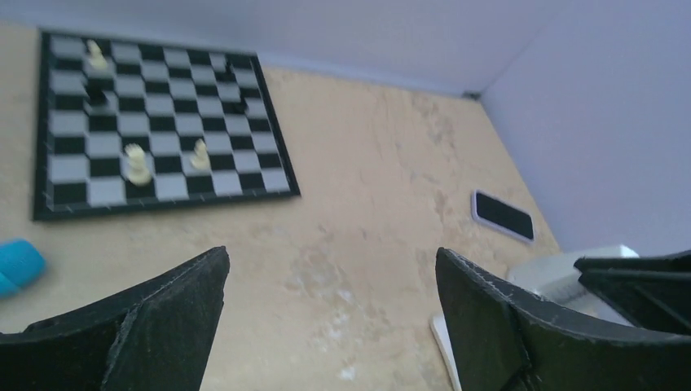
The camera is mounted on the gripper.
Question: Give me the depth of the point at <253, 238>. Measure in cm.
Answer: 48 centimetres.

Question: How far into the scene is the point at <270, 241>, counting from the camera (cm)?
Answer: 49 centimetres.

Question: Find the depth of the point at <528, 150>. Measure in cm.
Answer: 86 centimetres.

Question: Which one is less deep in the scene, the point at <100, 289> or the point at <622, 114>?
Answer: The point at <100, 289>.

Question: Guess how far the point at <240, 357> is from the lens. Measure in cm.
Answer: 40 centimetres.

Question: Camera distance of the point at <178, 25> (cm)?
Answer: 60 centimetres.

